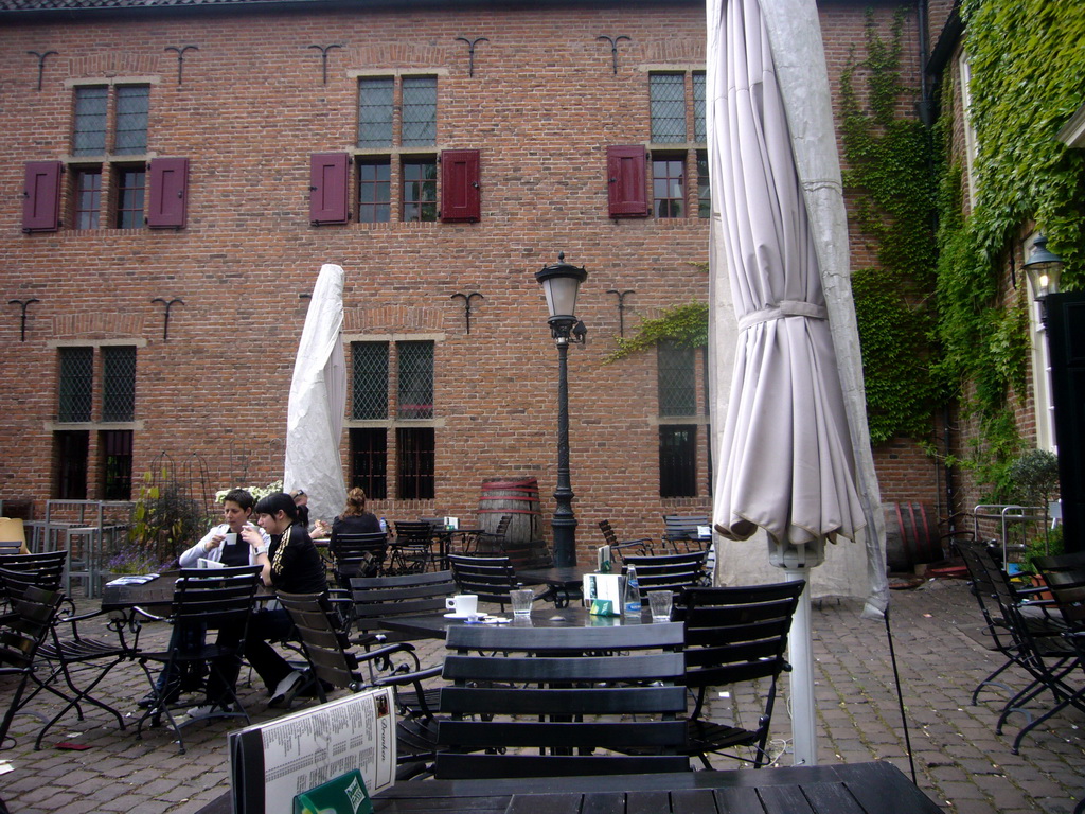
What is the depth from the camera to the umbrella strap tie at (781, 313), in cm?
289.5
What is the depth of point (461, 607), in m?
4.016
